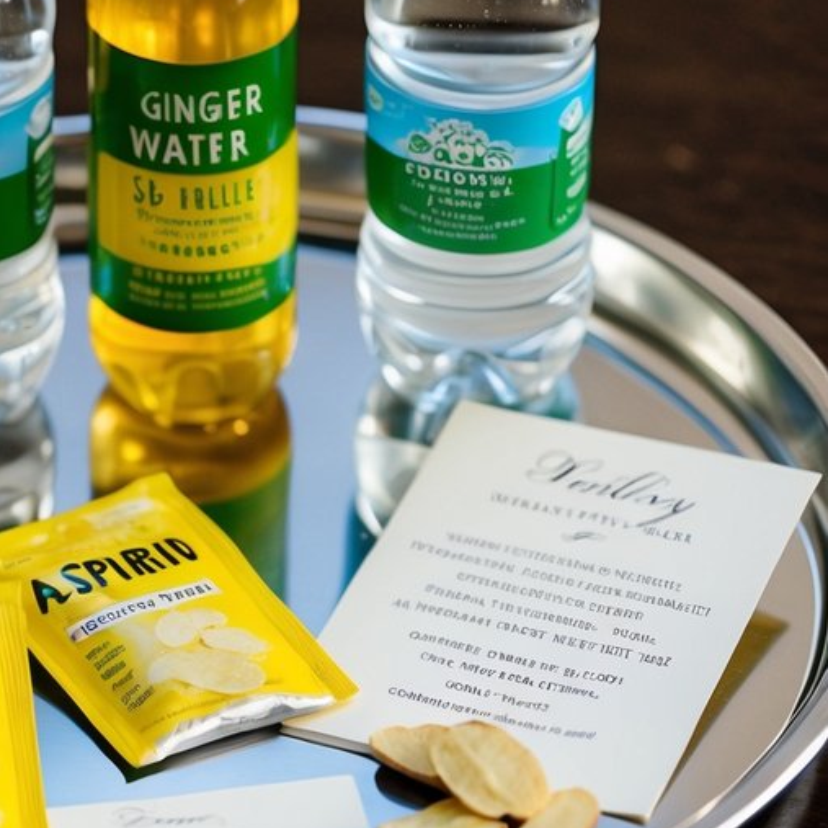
How wide is the folded note card near 562,595, so I know how far to open the claw?
108 mm
